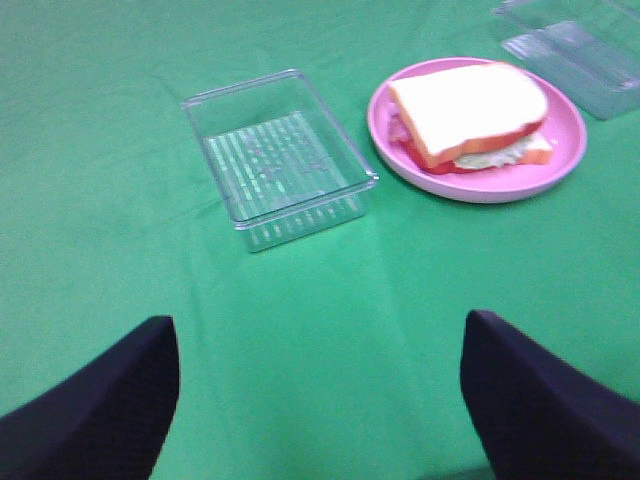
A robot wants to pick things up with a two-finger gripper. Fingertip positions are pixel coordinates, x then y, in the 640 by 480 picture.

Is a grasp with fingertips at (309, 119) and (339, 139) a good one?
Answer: No

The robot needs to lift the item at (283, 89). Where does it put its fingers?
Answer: [[311, 147], [349, 130]]

